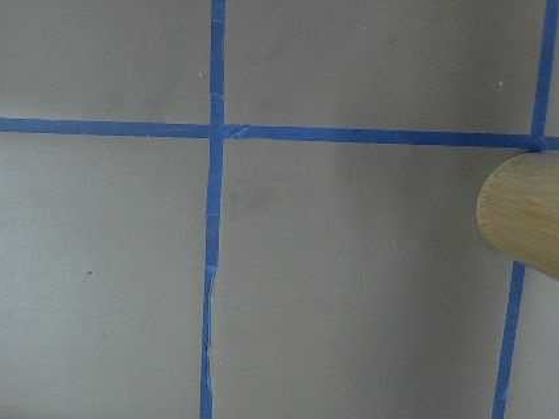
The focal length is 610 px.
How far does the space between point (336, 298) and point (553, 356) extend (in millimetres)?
181

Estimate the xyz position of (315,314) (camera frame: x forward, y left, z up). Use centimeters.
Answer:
(47.7, -2.8, -8.2)

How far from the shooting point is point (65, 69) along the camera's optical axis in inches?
17.13

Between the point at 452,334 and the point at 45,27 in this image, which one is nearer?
the point at 45,27

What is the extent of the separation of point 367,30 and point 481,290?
8.46 inches

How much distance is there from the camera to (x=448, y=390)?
49.6cm

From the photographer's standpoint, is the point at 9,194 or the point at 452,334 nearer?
the point at 9,194

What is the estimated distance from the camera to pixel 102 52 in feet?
1.430

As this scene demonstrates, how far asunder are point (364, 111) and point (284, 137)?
61mm

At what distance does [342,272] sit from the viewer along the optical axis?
474 mm

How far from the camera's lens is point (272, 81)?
44.9cm

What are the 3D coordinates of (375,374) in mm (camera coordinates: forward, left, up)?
(489, -76, -132)

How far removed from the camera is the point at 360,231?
0.471 meters

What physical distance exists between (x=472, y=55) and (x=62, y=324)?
36.5 cm

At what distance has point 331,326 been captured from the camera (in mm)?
480

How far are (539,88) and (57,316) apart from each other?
398mm

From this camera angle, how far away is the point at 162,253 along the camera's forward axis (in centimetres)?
46.0

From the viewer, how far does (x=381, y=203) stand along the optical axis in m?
0.469

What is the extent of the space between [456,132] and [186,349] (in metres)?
0.262

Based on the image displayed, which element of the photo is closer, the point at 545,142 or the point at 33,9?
the point at 33,9

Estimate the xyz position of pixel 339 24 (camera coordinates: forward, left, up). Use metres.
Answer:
(0.448, -0.042, 0.131)
